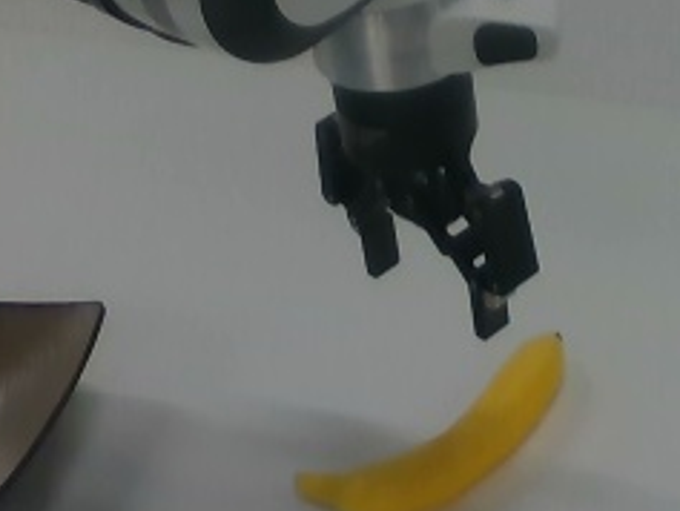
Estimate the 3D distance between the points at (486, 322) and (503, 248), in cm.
6.6
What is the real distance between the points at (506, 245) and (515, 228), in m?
0.01
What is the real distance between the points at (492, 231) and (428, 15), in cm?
12.3
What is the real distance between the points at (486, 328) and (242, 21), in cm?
27.6
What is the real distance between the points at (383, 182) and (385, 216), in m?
0.07
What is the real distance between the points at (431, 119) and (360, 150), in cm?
4.5
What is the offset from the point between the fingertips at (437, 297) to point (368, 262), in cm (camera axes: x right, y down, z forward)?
-4.0, -1.9, 1.6
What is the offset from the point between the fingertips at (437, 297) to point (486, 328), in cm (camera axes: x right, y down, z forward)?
2.7, 1.5, -3.9
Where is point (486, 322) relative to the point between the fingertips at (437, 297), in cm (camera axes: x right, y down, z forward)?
2.7, 1.1, -4.1
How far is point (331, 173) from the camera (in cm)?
99.7
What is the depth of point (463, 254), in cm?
93.5
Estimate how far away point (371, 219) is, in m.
1.01
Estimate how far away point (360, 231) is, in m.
1.01
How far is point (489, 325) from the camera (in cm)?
96.1
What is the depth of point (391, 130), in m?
0.89
